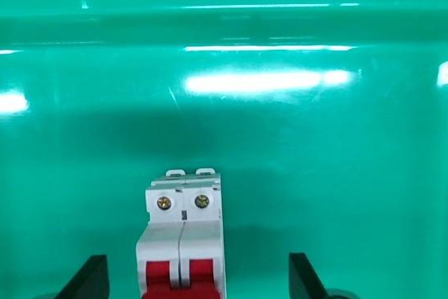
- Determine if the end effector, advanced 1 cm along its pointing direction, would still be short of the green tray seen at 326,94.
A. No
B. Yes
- B
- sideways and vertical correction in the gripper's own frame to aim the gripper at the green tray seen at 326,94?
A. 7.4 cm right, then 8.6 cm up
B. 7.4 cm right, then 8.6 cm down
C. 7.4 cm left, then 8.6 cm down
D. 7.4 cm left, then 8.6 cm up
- A
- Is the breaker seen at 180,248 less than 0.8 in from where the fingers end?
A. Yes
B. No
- B
